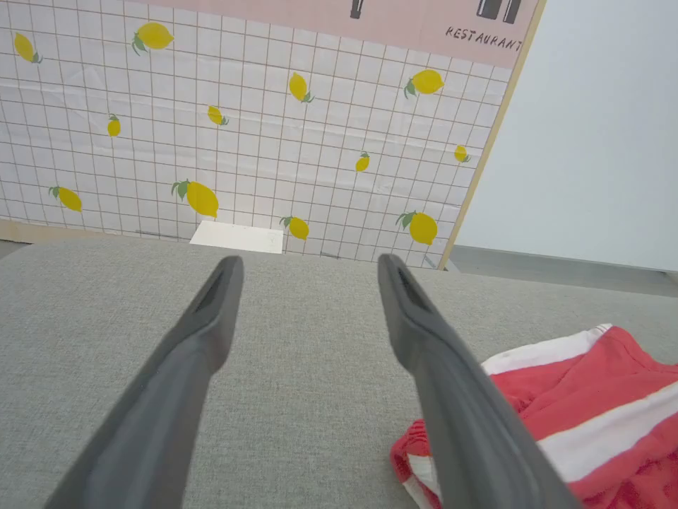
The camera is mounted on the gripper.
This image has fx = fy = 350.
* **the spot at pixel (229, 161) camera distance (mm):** 806
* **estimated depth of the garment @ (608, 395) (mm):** 251
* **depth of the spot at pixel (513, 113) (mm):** 992
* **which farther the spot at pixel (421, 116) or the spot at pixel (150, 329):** spot at pixel (421, 116)
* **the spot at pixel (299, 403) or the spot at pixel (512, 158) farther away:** spot at pixel (512, 158)
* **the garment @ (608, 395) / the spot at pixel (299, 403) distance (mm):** 207
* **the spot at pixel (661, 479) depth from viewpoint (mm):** 216
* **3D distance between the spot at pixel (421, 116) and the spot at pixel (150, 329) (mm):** 744
